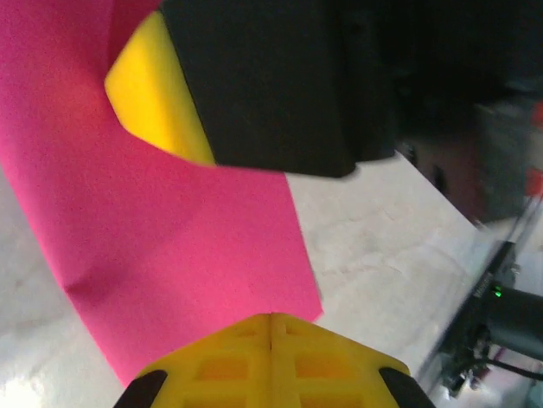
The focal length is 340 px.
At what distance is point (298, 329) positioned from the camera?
81 millimetres

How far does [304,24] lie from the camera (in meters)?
0.065

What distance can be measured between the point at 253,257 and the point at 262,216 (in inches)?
0.70

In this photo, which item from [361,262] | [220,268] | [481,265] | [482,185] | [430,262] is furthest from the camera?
[481,265]

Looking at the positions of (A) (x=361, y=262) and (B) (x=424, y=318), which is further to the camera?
(B) (x=424, y=318)

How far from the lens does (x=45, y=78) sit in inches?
3.46

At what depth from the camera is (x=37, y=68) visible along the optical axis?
87 mm

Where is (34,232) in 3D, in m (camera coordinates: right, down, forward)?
(-0.064, 0.008, 0.091)

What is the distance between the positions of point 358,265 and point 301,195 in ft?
0.226

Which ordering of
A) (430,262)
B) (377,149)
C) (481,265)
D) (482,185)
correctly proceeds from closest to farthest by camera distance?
(482,185) → (377,149) → (430,262) → (481,265)

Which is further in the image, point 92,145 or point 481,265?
point 481,265

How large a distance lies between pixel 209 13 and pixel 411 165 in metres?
0.198

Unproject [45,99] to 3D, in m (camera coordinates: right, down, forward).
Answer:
(-0.060, -0.028, 0.089)

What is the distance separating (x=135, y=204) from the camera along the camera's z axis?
0.356 feet

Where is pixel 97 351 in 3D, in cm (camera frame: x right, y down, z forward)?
(-5.5, 4.7, 10.6)

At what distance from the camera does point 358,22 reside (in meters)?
0.071

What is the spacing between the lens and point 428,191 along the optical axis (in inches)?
10.05

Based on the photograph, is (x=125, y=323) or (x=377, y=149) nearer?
(x=377, y=149)

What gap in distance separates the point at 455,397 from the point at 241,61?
15.64 inches

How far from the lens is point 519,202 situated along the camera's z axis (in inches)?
2.44

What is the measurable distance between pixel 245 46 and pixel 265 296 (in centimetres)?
11.3

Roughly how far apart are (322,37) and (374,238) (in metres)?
0.164

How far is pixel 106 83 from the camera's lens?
0.093 m
